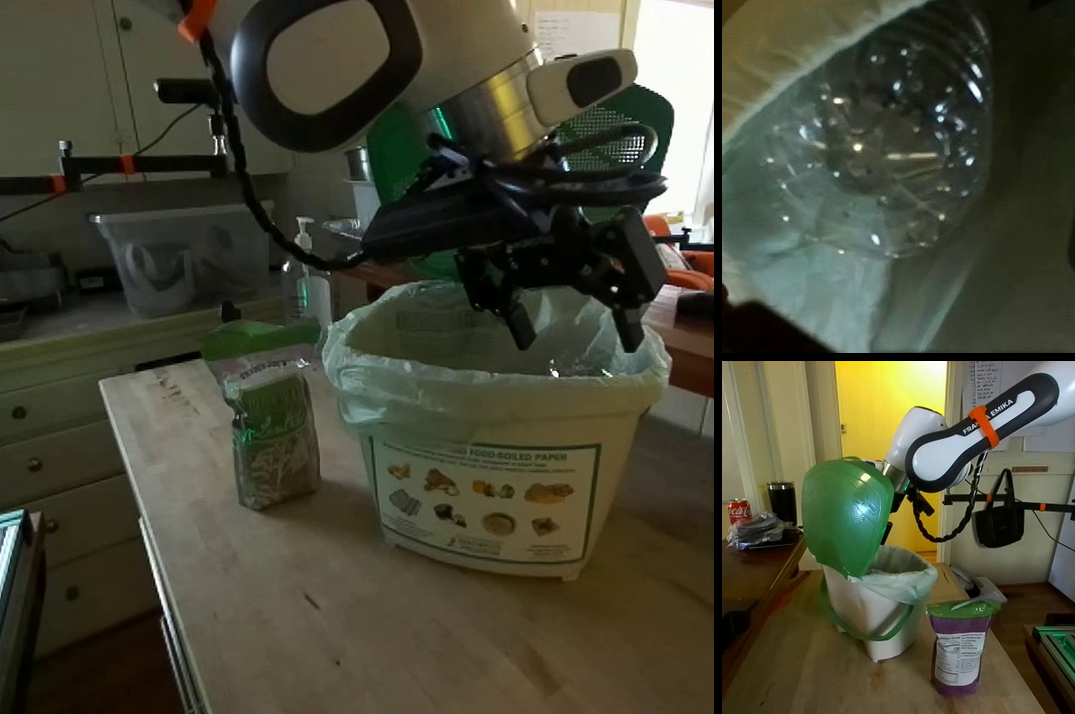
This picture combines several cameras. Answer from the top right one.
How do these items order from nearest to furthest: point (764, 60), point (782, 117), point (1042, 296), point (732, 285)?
point (764, 60)
point (782, 117)
point (732, 285)
point (1042, 296)

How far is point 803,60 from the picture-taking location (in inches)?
5.85

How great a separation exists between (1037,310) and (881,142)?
0.10 meters

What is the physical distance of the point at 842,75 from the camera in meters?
0.16

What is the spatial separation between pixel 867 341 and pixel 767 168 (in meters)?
0.07

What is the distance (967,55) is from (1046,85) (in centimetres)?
14.0

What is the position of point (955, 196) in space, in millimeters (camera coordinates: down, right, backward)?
(5, 14, -179)

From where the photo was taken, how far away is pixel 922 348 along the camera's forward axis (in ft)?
0.75

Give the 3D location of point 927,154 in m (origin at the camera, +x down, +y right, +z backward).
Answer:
(-0.006, 0.007, -0.174)

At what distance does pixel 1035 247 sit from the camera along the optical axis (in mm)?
258

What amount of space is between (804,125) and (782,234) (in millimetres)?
41

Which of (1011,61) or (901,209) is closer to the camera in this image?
(901,209)

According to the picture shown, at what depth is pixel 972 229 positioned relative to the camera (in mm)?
262

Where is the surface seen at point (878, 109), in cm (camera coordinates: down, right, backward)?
(-1.7, -0.5, -17.0)

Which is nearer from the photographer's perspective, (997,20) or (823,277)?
(823,277)

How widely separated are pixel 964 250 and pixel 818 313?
6.7cm

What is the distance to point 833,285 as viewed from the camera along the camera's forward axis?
21.3 centimetres

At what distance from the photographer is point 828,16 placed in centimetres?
14.2

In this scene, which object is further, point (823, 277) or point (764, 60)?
point (823, 277)

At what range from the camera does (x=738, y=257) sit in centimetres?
19.7

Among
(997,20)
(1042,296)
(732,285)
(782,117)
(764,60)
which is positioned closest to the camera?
(764,60)

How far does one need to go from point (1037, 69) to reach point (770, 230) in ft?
0.52

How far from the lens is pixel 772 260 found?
20.2 centimetres
